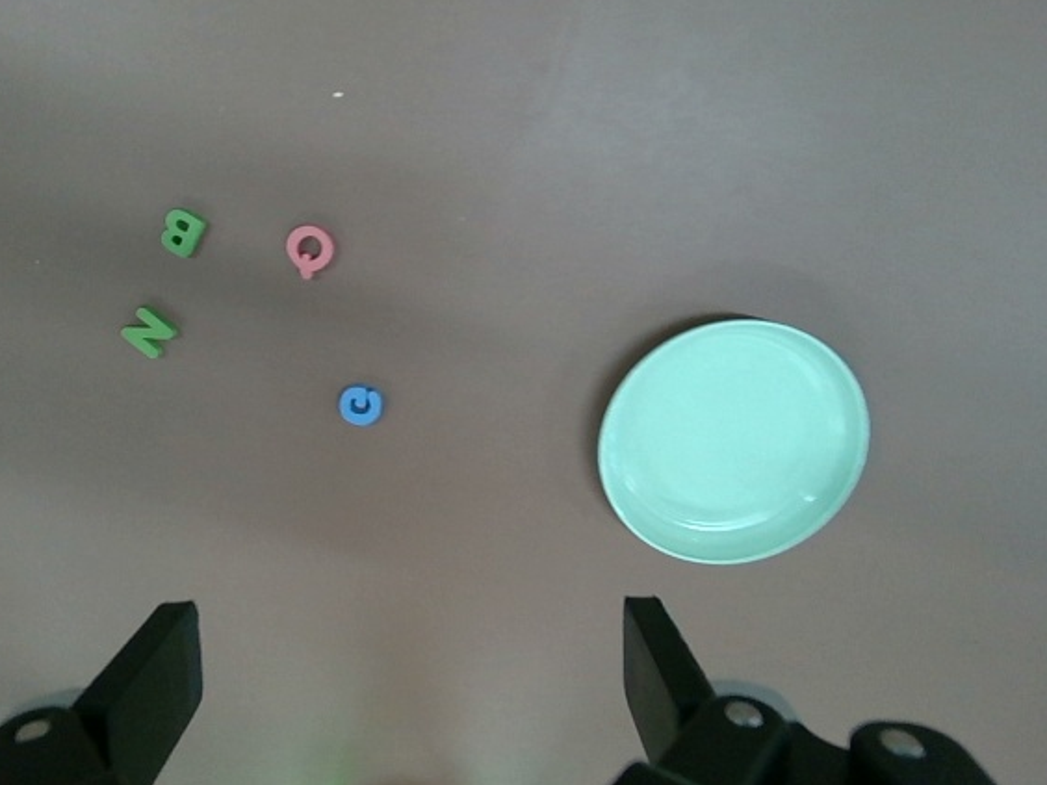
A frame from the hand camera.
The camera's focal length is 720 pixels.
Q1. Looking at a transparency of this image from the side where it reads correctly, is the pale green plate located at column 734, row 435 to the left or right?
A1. right

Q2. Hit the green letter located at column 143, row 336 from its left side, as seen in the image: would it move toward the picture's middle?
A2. yes

